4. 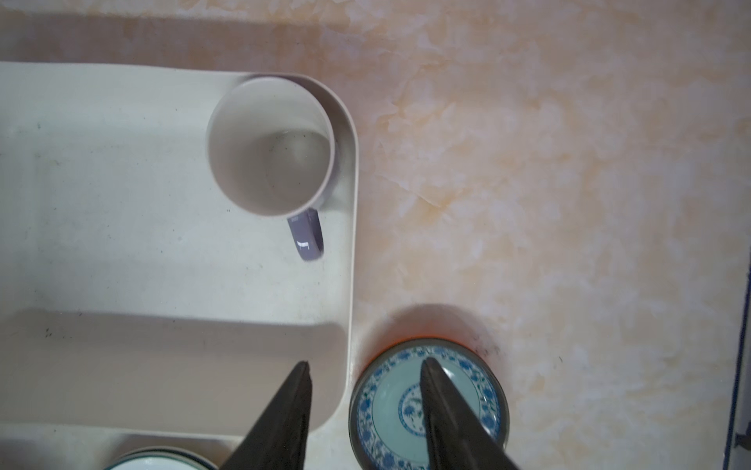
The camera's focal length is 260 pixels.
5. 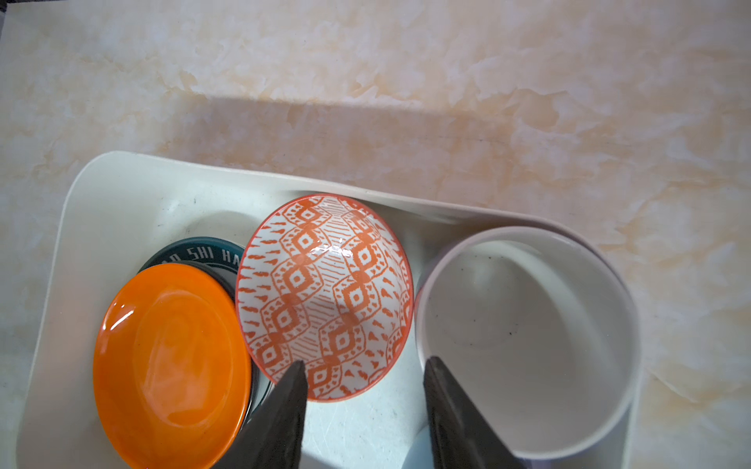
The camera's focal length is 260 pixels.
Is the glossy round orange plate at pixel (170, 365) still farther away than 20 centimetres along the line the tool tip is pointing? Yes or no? no
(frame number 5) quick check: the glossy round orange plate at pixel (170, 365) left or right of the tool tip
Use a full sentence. The glossy round orange plate at pixel (170, 365) is positioned to the gripper's left.
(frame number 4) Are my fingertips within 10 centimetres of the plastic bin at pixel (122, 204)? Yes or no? no
